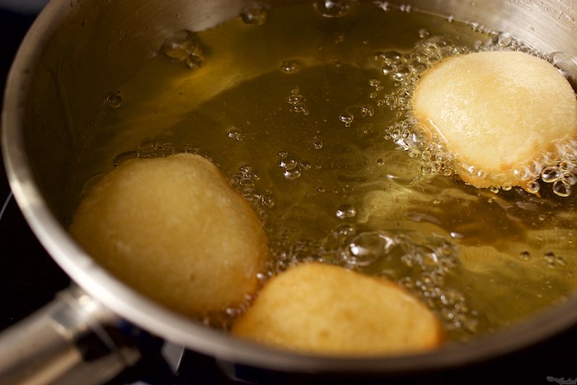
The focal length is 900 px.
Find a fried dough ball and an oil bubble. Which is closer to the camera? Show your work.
Fried dough ball: at (337, 314), depth ≈ 32.1 cm
Oil bubble: at (368, 248), depth ≈ 38.1 cm
Comparison: 32.1 < 38.1
Closer to the camera: fried dough ball
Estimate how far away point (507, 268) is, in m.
0.38
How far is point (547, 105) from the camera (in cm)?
39.3
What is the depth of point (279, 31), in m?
0.47
